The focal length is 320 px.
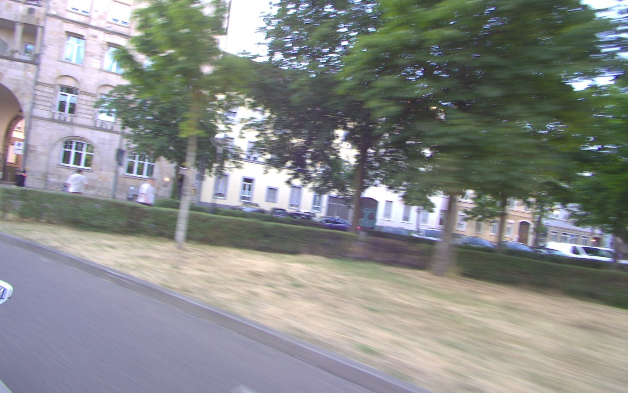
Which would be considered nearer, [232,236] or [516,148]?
[516,148]

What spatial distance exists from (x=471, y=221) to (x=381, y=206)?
12962 millimetres

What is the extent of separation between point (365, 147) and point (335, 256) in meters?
4.74

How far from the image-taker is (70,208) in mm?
8234

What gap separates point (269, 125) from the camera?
12730mm

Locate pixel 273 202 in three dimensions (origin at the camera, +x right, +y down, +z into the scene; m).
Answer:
(-4.20, -0.22, 32.28)

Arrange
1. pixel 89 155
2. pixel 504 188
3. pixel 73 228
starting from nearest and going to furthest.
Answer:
1. pixel 504 188
2. pixel 73 228
3. pixel 89 155

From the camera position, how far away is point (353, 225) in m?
12.9

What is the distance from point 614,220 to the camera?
54.5 feet

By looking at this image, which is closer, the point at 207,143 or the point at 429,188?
the point at 429,188

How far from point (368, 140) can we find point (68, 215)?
10184 millimetres

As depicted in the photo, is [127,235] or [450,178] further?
[127,235]

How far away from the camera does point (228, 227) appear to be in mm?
8403

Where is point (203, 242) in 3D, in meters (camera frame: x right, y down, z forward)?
(-2.94, 0.95, 8.45)

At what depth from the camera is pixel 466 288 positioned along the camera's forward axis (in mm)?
6984

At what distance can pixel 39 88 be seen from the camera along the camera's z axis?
25.8 meters

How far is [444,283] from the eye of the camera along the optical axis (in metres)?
7.11

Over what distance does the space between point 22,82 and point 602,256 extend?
1737 inches

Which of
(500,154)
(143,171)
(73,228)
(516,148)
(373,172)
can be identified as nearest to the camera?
(516,148)

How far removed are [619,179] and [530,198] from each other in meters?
10.5

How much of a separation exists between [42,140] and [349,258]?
29186mm

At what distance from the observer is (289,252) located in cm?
894

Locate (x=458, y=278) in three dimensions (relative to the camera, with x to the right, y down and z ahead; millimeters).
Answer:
(3417, 1682, 7741)
